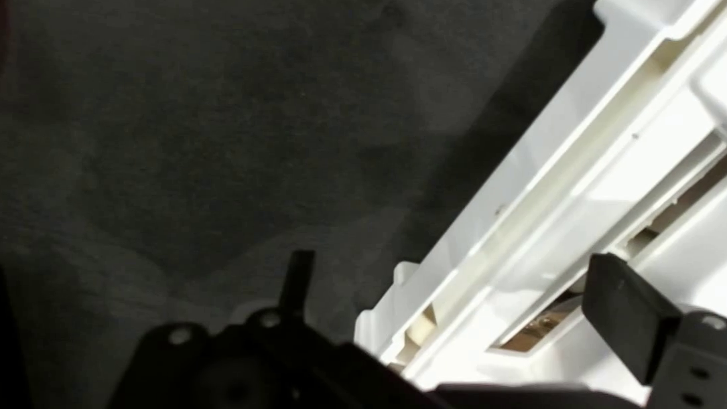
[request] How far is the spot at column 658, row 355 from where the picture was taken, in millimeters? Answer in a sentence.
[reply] The estimated depth of the spot at column 658, row 355 from the camera is 123 millimetres.
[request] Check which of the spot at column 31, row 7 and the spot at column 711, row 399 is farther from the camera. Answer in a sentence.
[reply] Seen from the camera, of the spot at column 31, row 7 and the spot at column 711, row 399 the further one is the spot at column 31, row 7.
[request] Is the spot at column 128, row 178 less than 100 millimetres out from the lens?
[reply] No
